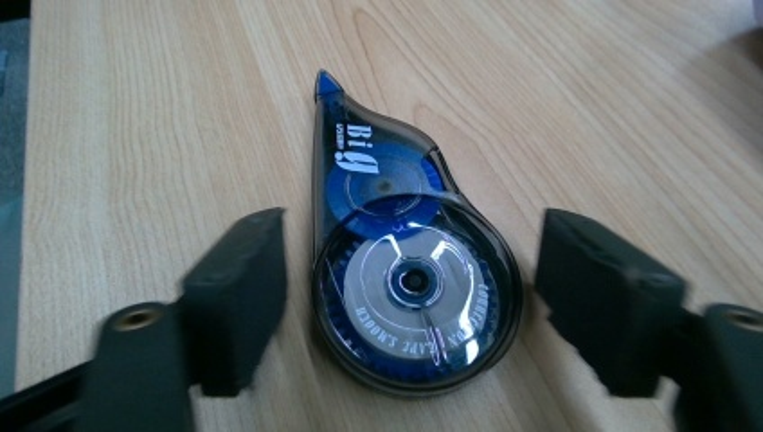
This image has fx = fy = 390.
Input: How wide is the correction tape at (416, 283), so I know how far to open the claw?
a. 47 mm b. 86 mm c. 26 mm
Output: a.
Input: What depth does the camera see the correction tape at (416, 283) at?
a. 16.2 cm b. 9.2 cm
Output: b.
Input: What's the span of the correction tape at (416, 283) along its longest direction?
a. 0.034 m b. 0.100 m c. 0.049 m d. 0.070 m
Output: d.
